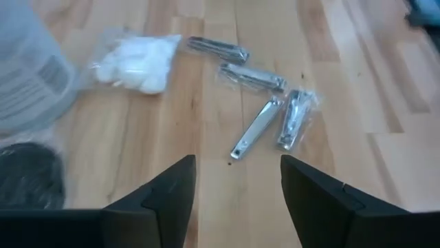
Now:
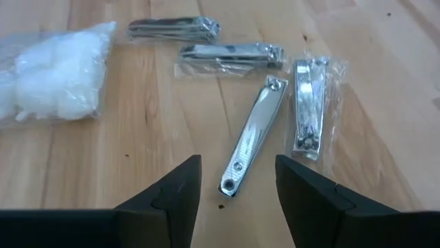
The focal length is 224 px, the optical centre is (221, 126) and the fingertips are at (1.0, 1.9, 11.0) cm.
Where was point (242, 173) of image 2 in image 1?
[246, 147]
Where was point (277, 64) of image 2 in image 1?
[280, 90]
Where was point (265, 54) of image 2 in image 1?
[274, 81]
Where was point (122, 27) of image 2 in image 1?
[183, 39]
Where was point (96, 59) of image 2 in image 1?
[168, 59]
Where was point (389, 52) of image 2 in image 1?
[351, 98]
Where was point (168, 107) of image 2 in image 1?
[207, 100]
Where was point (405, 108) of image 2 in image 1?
[349, 134]
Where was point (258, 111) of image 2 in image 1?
[262, 115]
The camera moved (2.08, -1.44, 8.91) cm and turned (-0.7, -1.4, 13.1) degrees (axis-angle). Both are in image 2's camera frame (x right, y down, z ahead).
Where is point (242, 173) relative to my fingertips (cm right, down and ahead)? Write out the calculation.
Match in image 1: (246, 147)
Lens distortion: small
With the camera's turn undone = (246, 147) rotated by (0.7, 1.4, -13.1) degrees = (255, 137)
Shift in y = 137 - 173 = -36 px
Pixels from centre = 137 - 126 = 11 px
Depth = (focal length * move down - pixels from centre * move ahead) / shift = (224 * (-1.44) - 11 * 8.91) / (-36) = (-322.56 - 98.01) / (-36) = -420.57 / (-36) = 11.7 cm
Right of the camera = (x - centre x) * depth / focal length = (242 - 221) * 11.7 / 224 = 1.1 cm
Down from the camera = (y - centre y) * depth / focal length = (173 - 126) * 11.7 / 224 = 2.5 cm
Offset = (right, down, depth) - fingertips = (1.1, 2.5, 11.7) - (1.0, 1.9, 11.0) = (0.1, 0.6, 0.7) cm
Between the fingers? maybe
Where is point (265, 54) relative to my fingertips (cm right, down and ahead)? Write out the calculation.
Match in image 1: (274, 81)
Lens distortion: small, but there's too little parallax to triangulate reliably
Depth by eye ≈ 15.6 cm
Right of the camera = (x - centre x) * depth / focal length = (265 - 221) * 15.6 / 224 = 3.1 cm
Down from the camera = (y - centre y) * depth / focal length = (54 - 126) * 15.6 / 224 = -5.0 cm
Offset = (right, down, depth) - fingertips = (3.1, -5.0, 15.6) - (1.0, 1.9, 11.0) = (2.1, -6.9, 4.6) cm
Between the fingers? no
